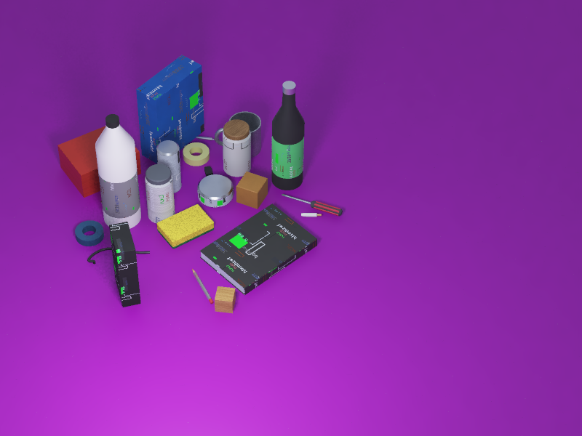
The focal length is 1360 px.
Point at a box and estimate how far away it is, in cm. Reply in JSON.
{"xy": [125, 264], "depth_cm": 290.6}
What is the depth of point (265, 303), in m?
3.020
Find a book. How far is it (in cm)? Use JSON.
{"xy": [258, 248], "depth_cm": 310.1}
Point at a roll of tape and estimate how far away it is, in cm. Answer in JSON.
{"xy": [89, 238], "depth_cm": 312.0}
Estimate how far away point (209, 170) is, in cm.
329.8
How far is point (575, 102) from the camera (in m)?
3.507
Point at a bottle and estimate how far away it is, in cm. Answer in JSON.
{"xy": [118, 174], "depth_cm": 303.7}
